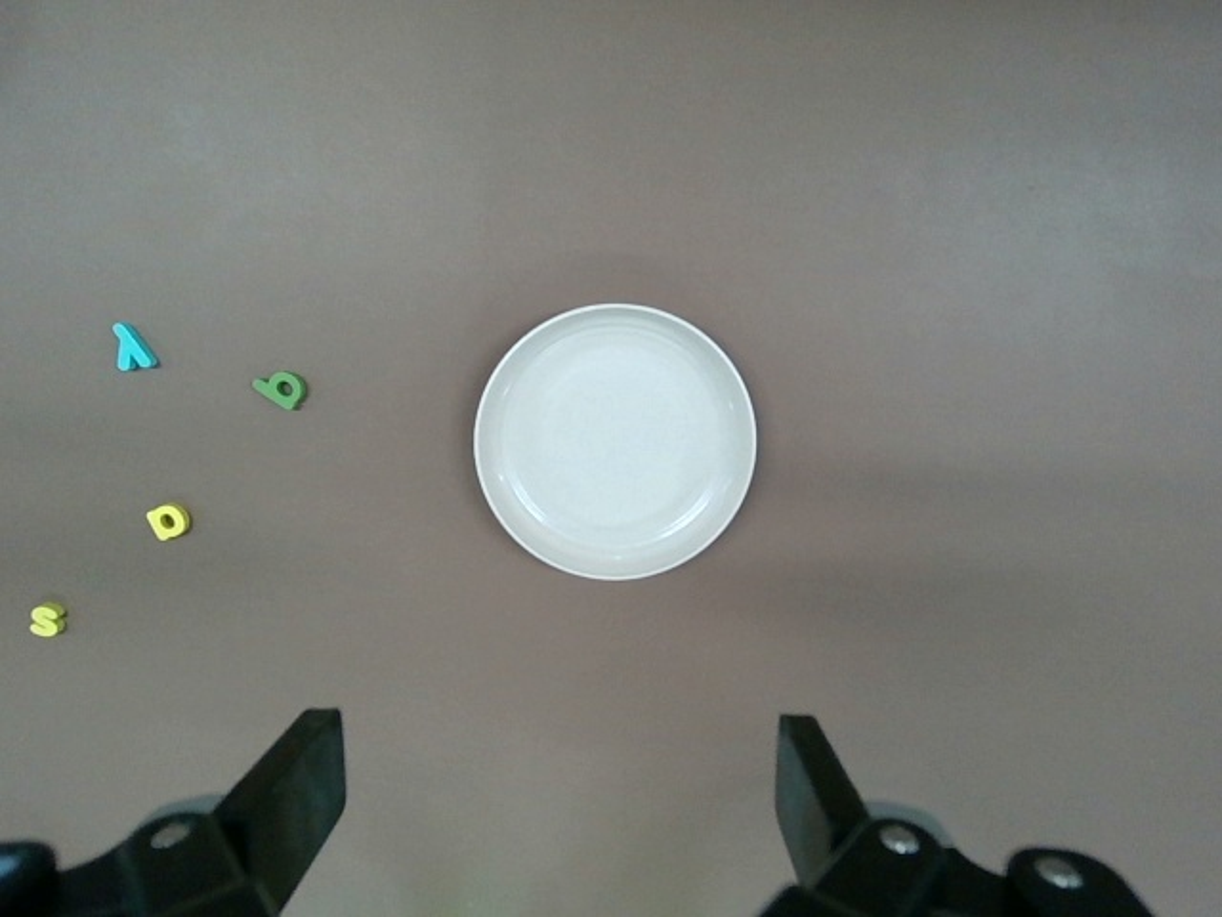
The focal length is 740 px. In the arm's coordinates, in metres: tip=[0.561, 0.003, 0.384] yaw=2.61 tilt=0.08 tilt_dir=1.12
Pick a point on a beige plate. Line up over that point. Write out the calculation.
Beige plate: at (615, 444)
Going straight down, the gripper lands at: (592, 441)
Error right in the picture ~ 0.018 m
Error up in the picture ~ -0.002 m
Picture right, in the arm's axes = (cos(yaw), sin(yaw)) = (cos(2.61), sin(2.61)) = (-0.862, 0.507)
Picture up, in the arm's axes = (-sin(yaw), cos(yaw)) = (-0.507, -0.862)
Move = error right * picture right + error up * picture up = 0.018 * (-0.862, 0.507) + (-0.002) * (-0.507, -0.862) = (-0.015, 0.011) m
Goal = tip + move = (0.561, 0.003) + (-0.015, 0.011) = (0.546, 0.014) m
Distance to move = sqrt((-0.015)**2 + 0.011**2) = 0.019 m
Lined up to begin with (within 0.02 m)? 0.019 < 0.02, so yes
